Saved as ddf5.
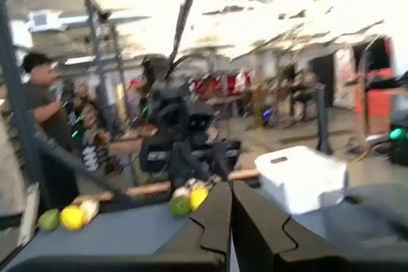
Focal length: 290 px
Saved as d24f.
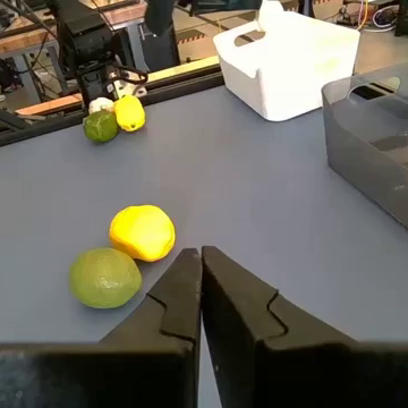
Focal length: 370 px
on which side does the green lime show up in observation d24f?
left
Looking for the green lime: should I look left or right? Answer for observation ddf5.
left
